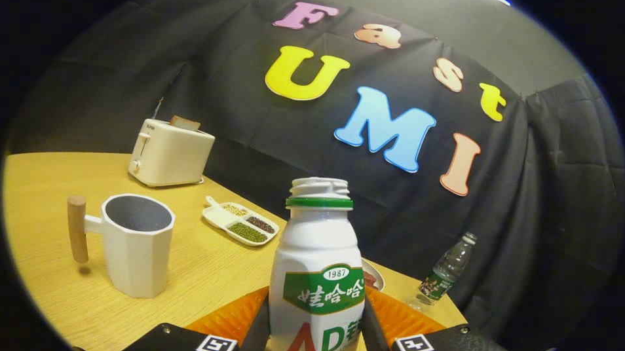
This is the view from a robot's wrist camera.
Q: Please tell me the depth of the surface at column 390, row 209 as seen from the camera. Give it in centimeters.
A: That's 71.0 cm.
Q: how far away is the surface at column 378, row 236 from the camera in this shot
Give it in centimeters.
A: Its depth is about 71.0 cm.
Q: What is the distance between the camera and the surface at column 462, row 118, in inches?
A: Maybe 27.3 in.
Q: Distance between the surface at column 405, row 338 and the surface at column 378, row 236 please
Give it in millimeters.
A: About 705 mm apart.
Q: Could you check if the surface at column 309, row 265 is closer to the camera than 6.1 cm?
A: no
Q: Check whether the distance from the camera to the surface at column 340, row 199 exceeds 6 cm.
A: yes
